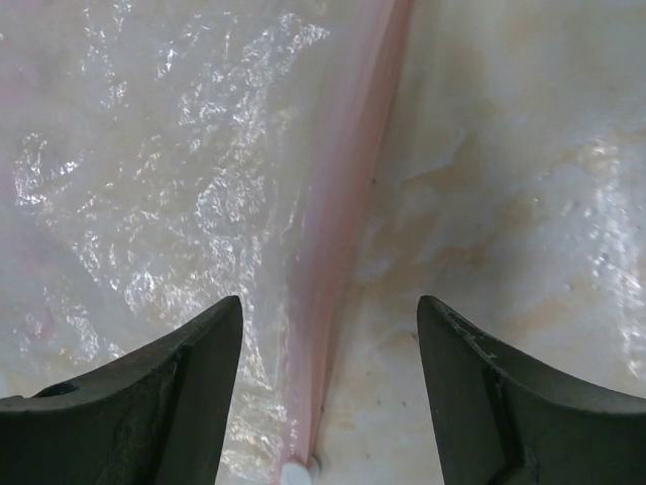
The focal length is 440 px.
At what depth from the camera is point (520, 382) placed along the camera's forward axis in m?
0.077

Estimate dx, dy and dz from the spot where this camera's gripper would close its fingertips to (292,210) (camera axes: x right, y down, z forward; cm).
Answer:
(-1.4, -3.3, 1.7)

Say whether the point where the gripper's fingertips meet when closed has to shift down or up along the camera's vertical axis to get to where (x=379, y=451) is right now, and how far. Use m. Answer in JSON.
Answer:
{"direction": "down", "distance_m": 0.062}

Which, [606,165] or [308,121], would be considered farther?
[308,121]

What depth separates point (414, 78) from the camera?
5.52 inches

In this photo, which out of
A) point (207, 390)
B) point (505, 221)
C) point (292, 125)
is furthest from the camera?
point (292, 125)

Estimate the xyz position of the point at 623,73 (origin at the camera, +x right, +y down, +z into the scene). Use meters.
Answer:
(0.085, -0.048, 0.119)

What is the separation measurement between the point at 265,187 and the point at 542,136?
9.7cm

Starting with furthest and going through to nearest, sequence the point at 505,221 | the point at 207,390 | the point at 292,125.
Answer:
the point at 292,125, the point at 505,221, the point at 207,390

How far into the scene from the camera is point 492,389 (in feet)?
0.257

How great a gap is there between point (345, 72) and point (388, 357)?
103mm

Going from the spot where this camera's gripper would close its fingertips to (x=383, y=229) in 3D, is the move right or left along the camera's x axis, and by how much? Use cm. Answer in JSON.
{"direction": "right", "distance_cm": 1.9}

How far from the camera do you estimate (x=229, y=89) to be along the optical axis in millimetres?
165

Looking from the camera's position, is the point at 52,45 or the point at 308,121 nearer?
the point at 308,121

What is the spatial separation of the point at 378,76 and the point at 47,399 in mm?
126

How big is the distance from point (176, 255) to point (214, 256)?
1.9 cm

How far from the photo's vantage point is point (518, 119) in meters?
0.132

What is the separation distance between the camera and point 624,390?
135 mm

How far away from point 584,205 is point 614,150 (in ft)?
0.058

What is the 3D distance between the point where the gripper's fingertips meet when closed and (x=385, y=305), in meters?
0.023

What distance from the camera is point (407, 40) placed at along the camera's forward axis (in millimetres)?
139

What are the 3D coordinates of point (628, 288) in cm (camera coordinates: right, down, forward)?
(9.4, 1.4, 12.9)

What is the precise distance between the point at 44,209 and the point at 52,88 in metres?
0.056

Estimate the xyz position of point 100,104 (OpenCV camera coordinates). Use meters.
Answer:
(-0.094, -0.058, 0.188)

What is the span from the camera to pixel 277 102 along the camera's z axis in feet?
0.522

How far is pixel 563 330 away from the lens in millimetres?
139
